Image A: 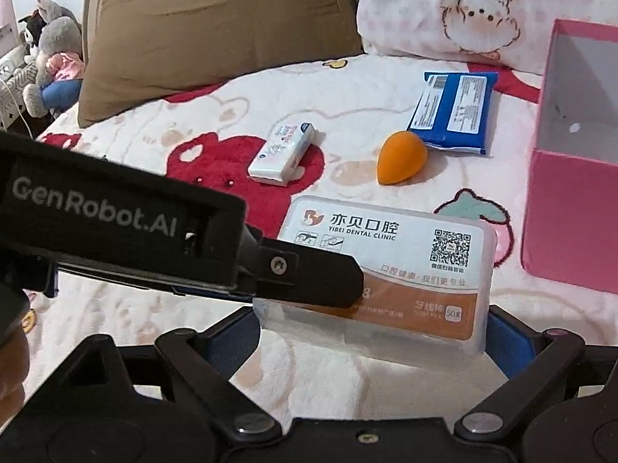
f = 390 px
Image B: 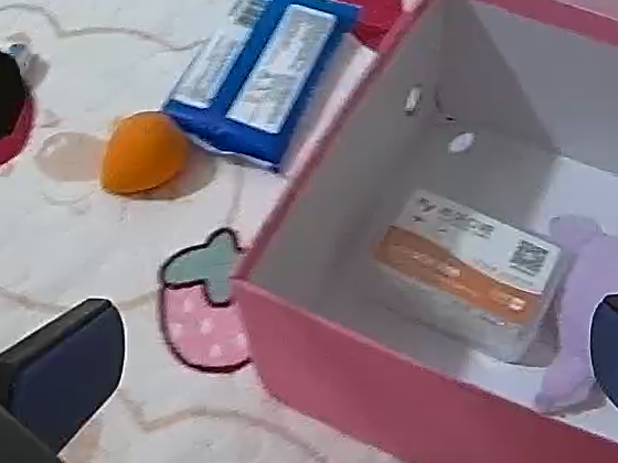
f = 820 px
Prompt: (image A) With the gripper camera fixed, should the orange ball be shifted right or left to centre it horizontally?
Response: left

